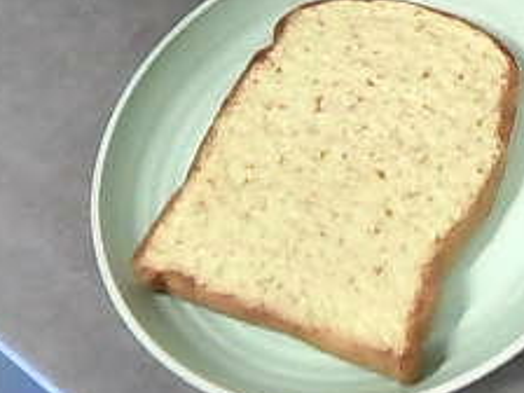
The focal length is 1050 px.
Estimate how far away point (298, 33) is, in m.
0.416
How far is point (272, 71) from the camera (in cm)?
41.1
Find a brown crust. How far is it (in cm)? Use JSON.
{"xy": [401, 366], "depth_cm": 35.4}
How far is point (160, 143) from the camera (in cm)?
43.1
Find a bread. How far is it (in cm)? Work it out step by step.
Position in the image: (345, 174)
Opposite edges: (215, 115), (477, 224)
Size in pixels = sqrt((477 - 215)^2 + (224 - 115)^2) = 284 px
Real size: about 11.0 cm
Distance from the camera = focal length * real size / size in pixels = 1050 * 11.0 / 284 = 40.7 cm
